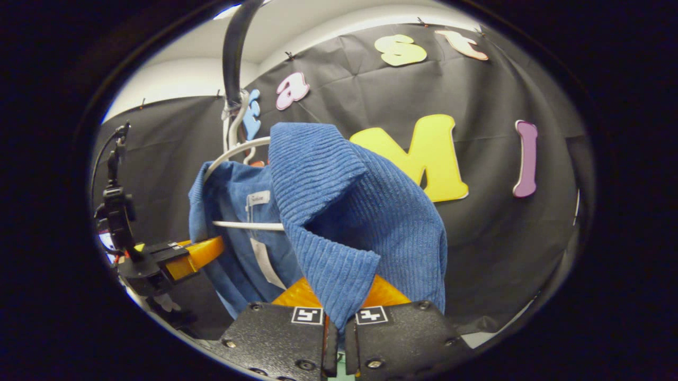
### Distance from point column 282, row 117 to point column 431, row 105? Give it in cm. Return JSON.
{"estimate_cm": 64.9}

### If you measured from the camera, would point column 453, row 142 or point column 246, row 191 be closer? Return JSON.
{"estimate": "point column 246, row 191"}

### Which has the lower depth value, point column 339, row 87 or point column 431, row 105? Return JSON.
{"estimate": "point column 431, row 105"}

### How far is point column 282, row 117 from where the picture was taken? Give it in cm. Return JSON.
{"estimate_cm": 70.5}

